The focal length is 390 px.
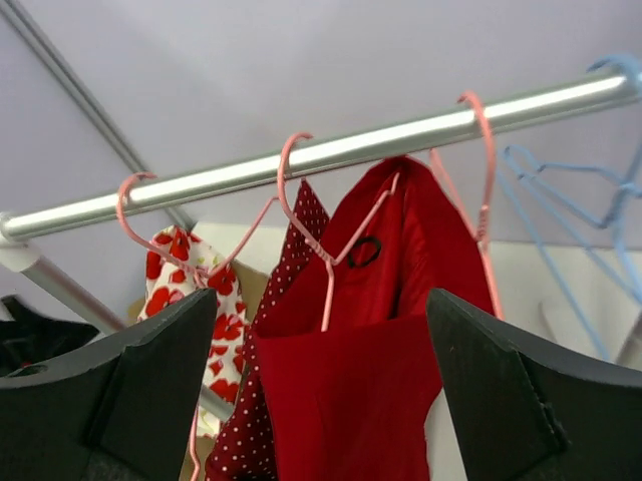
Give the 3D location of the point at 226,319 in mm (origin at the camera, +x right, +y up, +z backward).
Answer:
(-174, -131, -693)

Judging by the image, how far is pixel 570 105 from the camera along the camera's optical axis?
17.8 cm

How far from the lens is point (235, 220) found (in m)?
1.061

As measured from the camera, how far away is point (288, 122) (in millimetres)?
722

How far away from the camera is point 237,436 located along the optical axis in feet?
1.115

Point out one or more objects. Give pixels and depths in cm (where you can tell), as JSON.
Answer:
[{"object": "pink hanger", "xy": [490, 160]}, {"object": "rack rail", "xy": [331, 150], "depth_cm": 20.8}, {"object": "dotted garment", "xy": [246, 441], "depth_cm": 34.6}, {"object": "red dress", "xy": [341, 401], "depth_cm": 34.3}]

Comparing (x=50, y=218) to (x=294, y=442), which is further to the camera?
(x=294, y=442)

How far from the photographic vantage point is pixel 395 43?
544 mm

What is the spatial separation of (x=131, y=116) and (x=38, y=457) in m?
0.935

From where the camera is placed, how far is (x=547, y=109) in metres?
0.181

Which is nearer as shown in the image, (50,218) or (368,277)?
(50,218)

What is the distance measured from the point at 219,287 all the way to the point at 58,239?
41.5cm

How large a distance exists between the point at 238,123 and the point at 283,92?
139 millimetres

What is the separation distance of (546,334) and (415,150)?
1.899 ft

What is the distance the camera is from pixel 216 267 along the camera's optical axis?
690 mm

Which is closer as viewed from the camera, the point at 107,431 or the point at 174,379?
the point at 107,431

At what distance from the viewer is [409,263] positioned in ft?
1.286

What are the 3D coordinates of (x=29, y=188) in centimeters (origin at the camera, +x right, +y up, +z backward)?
(-59.1, 11.2, -77.6)
